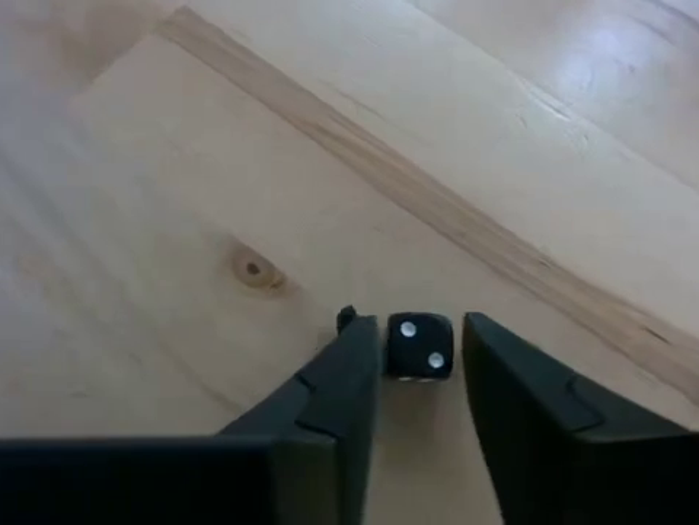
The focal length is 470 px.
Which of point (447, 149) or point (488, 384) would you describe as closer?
point (488, 384)

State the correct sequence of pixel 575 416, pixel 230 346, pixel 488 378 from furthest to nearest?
1. pixel 230 346
2. pixel 488 378
3. pixel 575 416

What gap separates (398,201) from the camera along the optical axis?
0.12 m

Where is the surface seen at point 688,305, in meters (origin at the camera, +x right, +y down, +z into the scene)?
(0.086, 0.011, 0.114)

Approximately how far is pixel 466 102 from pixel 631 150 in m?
0.05

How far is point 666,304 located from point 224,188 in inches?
4.47

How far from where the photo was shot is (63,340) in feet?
0.35

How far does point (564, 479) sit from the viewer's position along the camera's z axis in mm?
58

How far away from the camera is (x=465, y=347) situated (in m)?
0.10

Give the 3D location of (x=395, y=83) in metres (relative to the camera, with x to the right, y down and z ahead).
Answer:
(0.013, -0.049, 0.129)

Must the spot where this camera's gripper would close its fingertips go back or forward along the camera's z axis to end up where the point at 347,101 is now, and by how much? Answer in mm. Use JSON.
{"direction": "forward", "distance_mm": 18}

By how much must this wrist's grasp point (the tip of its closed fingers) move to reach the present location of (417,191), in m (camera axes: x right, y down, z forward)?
(-0.001, -0.036, 0.012)

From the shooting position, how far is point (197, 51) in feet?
0.42

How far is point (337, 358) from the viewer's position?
0.08m

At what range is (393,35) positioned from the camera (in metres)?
0.13

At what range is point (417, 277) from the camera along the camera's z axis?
11.3 cm

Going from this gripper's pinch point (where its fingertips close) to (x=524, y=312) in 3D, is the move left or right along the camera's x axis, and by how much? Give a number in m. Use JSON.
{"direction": "right", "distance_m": 0.024}

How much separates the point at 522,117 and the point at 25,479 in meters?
0.13

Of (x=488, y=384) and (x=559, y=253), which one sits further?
(x=559, y=253)

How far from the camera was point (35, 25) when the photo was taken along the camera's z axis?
129 mm

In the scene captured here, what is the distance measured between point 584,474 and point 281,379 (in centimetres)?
6.7

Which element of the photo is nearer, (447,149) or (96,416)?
(96,416)

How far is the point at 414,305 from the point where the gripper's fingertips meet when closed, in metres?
0.009

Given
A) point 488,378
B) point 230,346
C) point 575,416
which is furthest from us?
point 230,346

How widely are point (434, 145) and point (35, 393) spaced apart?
0.351 feet

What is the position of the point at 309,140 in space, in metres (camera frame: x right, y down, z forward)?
(-0.010, -0.031, 0.123)

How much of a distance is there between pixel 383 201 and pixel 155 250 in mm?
55
